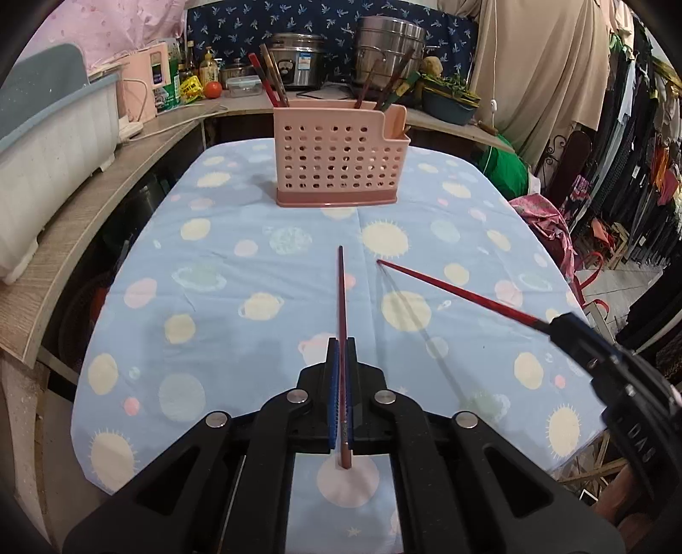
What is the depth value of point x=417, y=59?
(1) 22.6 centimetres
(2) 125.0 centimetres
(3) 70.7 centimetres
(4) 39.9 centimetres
3
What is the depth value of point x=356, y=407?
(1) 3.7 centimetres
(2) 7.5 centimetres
2
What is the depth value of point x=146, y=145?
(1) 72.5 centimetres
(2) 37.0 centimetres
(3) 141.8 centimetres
2
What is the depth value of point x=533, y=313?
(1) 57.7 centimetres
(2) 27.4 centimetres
2
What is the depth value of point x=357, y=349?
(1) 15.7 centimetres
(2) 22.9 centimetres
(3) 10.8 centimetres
2
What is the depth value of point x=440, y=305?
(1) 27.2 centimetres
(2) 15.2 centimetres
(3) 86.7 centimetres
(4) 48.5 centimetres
1
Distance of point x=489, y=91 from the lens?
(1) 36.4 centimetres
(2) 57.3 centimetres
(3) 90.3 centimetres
3
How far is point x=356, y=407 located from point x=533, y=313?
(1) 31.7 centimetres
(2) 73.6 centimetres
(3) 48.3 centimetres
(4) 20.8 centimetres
1
